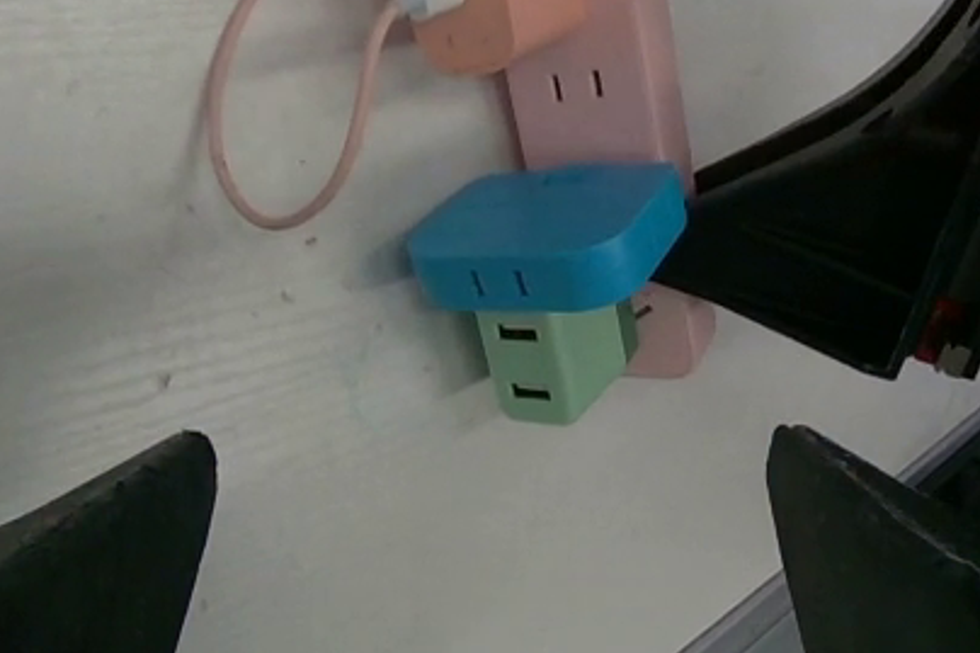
Is the green plug located at x=554, y=362 on the left or right of the gripper as seen in the photo?
Right.
Is the blue plug located at x=568, y=239 on the left or right of the gripper as seen in the photo?
Right.
How far in the gripper's pointing direction does the green plug located at x=554, y=362 lie beyond the fingertips?
0.068 m.
How much more must the gripper move forward for its fingers to be level with the blue plug located at x=568, y=239?
0.075 m.
